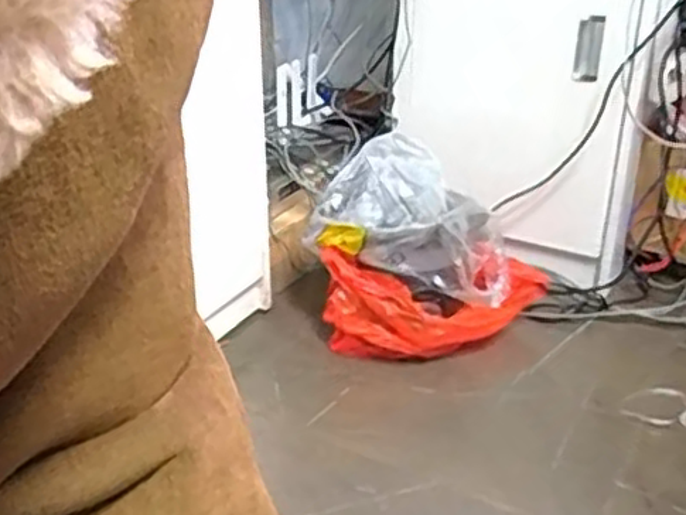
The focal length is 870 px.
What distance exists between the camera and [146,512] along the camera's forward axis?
11.35 inches

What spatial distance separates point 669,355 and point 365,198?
0.559m

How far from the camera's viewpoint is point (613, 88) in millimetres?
1402

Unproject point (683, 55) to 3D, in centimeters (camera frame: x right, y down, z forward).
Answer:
(53.0, -31.4, 137.5)

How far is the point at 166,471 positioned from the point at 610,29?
1.248 metres

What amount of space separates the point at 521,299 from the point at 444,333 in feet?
0.695

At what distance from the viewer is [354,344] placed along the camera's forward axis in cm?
140.4

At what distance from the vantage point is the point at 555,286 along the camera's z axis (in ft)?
5.040

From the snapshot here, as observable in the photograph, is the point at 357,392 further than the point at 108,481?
Yes

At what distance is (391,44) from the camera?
4.959 ft

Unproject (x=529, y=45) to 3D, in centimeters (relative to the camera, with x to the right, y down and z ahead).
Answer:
(30.6, -34.8, 143.9)

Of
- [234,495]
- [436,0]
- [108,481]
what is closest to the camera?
[108,481]

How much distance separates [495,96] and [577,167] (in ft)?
0.606

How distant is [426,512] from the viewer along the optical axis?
3.590 ft

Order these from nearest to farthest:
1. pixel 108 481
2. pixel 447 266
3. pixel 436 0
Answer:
pixel 108 481 < pixel 447 266 < pixel 436 0

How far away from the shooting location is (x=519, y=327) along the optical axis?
1497mm

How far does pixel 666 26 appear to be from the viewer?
135.2 centimetres

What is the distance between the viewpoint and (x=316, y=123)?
177.5cm

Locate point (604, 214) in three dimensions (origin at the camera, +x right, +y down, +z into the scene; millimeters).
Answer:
(443, -73, 1491)

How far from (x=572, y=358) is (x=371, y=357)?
13.09 inches

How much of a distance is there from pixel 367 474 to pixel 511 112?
0.700 meters

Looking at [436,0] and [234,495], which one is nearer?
[234,495]
